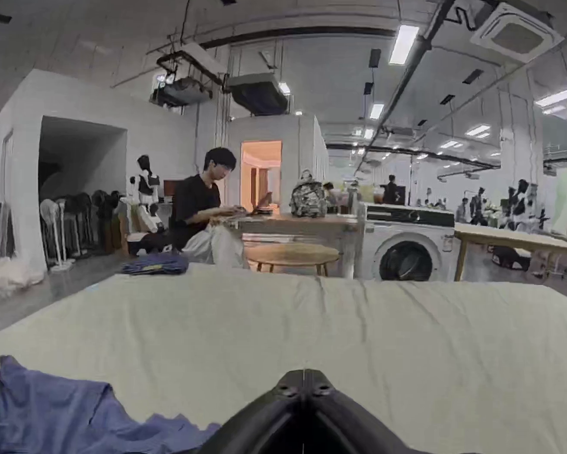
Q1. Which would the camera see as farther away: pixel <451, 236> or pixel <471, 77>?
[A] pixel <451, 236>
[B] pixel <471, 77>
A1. [B]

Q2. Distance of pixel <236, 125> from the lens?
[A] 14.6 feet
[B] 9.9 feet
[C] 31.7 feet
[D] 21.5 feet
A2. [D]

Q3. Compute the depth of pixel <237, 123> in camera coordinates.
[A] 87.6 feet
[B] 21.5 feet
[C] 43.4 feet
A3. [B]

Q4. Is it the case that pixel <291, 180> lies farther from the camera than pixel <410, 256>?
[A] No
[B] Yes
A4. [B]

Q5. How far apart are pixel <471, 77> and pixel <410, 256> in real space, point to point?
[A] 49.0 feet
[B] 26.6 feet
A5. [B]

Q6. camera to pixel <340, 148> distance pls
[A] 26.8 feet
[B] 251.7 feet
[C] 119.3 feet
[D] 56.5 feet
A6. [A]

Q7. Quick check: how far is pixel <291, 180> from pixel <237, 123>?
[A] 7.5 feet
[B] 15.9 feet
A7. [A]

